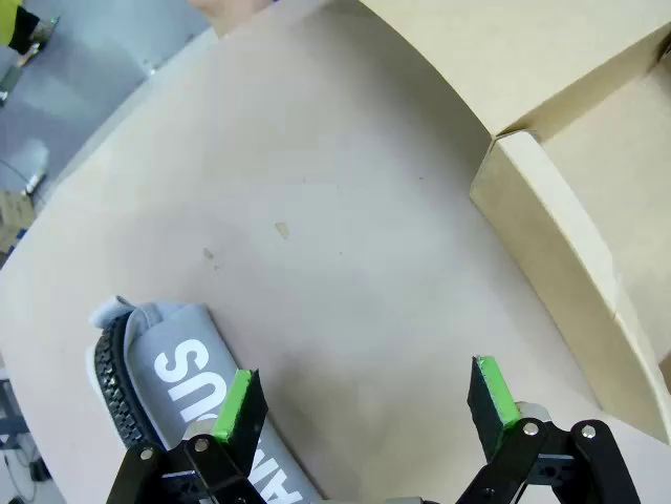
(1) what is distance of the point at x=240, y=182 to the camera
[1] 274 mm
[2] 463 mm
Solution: [1]
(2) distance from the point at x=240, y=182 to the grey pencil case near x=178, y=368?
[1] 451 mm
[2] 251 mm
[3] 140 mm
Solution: [3]
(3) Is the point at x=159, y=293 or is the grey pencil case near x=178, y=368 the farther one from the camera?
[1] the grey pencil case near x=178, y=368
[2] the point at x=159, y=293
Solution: [2]
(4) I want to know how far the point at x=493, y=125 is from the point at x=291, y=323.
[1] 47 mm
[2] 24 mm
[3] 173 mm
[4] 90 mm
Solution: [3]
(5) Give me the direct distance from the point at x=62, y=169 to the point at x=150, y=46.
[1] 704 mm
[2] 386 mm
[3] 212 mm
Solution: [1]
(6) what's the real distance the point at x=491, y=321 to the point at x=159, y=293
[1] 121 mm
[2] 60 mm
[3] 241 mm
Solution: [3]
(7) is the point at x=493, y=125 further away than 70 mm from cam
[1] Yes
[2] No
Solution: [1]
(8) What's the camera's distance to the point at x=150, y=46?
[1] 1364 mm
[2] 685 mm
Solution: [1]
